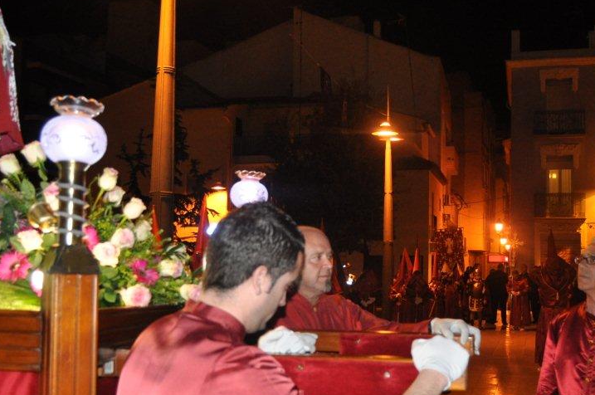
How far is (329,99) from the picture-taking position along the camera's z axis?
30850 mm

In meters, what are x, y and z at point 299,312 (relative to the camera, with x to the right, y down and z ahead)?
(0.02, 0.69, 4.57)

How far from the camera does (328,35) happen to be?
3480cm

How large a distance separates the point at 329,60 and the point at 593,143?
12881mm

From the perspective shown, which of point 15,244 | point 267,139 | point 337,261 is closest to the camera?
point 15,244

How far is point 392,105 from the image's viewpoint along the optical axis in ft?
118

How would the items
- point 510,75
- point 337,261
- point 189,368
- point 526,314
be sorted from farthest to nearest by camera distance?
1. point 510,75
2. point 526,314
3. point 337,261
4. point 189,368

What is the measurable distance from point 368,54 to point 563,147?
1027 cm

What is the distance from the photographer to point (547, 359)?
176 inches

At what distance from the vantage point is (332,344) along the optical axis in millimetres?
3345

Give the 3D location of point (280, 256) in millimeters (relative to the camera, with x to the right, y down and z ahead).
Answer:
(-47, 168, 2184)

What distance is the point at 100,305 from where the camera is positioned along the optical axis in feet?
11.0

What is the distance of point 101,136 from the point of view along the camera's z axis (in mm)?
2950

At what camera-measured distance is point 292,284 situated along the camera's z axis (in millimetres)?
2373

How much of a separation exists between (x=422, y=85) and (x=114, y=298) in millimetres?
34931

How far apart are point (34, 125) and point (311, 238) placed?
30.0 meters

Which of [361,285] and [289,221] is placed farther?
[361,285]

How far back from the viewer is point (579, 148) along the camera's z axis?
35352mm

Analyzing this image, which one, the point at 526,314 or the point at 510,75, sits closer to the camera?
the point at 526,314

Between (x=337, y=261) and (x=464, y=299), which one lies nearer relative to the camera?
(x=337, y=261)

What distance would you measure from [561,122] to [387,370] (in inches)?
1421

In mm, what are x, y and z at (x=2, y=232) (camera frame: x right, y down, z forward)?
(-1287, 155, 3351)

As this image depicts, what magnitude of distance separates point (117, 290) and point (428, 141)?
112ft
